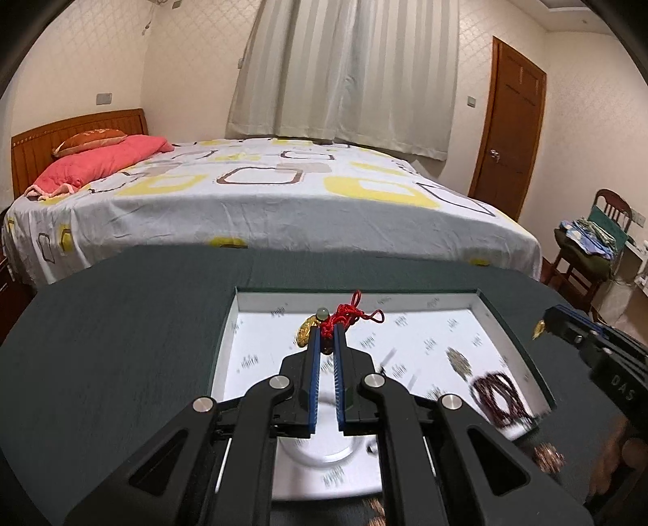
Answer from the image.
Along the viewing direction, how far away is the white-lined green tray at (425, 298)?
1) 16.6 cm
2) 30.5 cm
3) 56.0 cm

2)

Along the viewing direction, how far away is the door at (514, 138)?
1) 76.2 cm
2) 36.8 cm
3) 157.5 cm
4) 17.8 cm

3)

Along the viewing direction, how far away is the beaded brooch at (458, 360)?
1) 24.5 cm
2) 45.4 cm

1)

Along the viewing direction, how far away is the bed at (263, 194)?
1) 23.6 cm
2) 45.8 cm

2)

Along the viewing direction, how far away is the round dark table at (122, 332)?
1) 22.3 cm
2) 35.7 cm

1)

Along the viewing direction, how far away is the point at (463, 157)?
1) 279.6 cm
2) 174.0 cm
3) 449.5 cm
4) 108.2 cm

2)

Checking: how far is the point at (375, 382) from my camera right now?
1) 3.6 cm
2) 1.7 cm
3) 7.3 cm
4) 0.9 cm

3)

